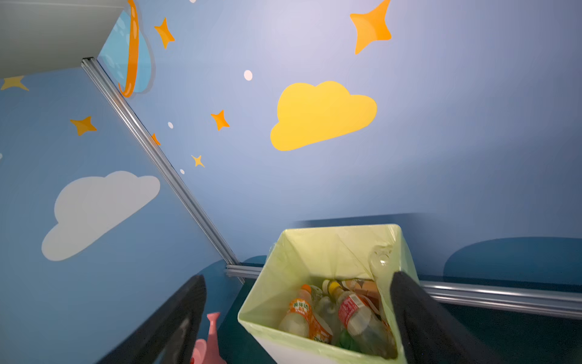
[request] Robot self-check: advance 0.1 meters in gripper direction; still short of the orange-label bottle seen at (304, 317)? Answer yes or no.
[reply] yes
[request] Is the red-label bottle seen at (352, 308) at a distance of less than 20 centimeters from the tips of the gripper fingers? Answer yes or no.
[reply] no
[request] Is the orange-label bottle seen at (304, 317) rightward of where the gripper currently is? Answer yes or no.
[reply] yes
